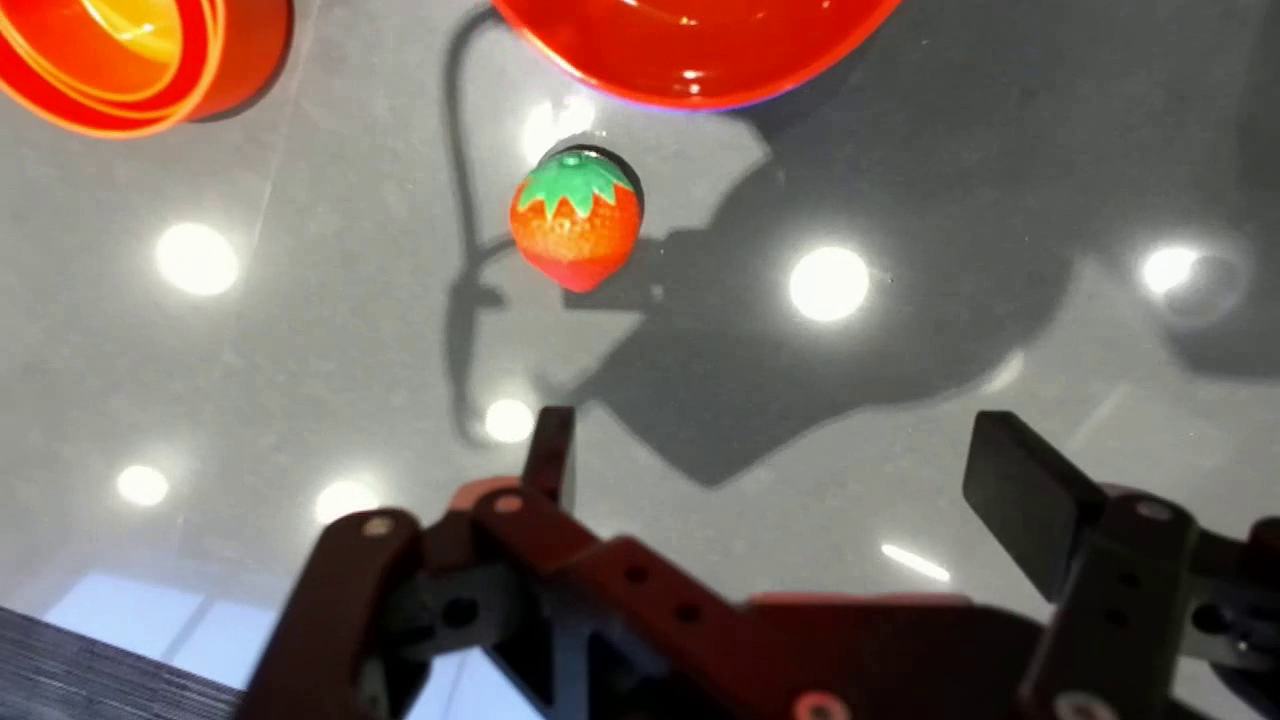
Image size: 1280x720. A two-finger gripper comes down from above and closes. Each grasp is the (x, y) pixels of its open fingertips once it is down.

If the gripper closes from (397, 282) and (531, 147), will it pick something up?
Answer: No

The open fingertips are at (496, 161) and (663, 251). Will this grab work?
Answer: Yes

